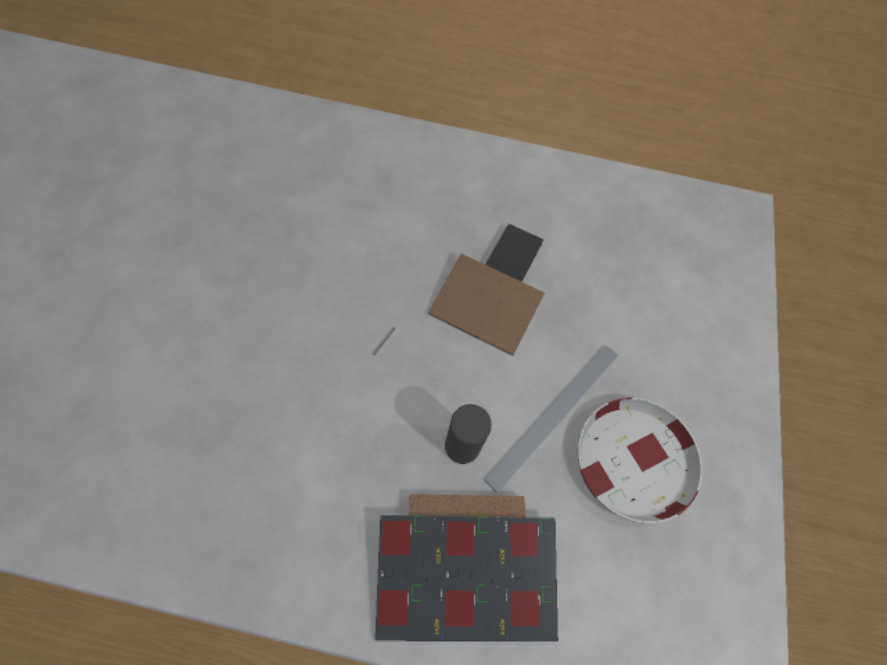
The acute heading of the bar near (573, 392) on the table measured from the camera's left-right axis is 47 deg.
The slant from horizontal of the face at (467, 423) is 0 deg.
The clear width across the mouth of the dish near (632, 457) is 5 inches.
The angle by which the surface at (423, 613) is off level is 12 deg.
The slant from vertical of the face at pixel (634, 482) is 90 deg.
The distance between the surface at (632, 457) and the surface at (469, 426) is 8 inches.
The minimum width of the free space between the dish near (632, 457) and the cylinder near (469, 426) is 4 inches.
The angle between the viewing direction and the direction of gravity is 25 deg.
